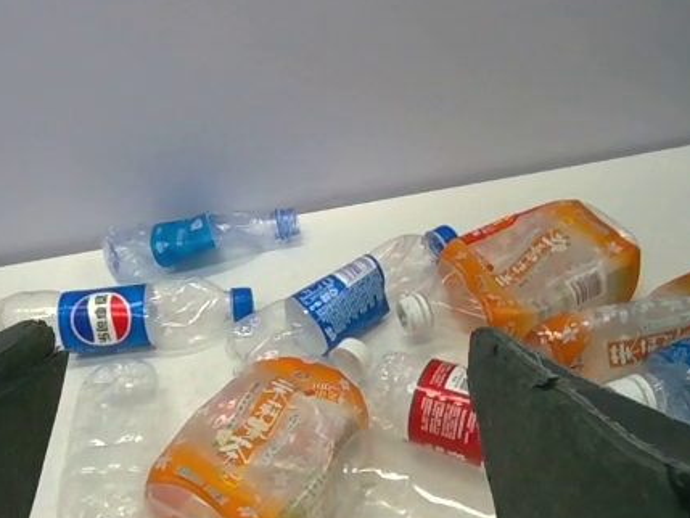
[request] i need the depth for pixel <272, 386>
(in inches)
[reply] 18.9 inches.
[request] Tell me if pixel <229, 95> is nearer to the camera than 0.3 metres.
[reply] Nope
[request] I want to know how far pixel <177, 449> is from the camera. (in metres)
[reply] That's 0.440 metres.
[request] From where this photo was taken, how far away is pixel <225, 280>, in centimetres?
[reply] That's 68.4 centimetres.
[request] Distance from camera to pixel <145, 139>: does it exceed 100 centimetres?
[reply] Nope
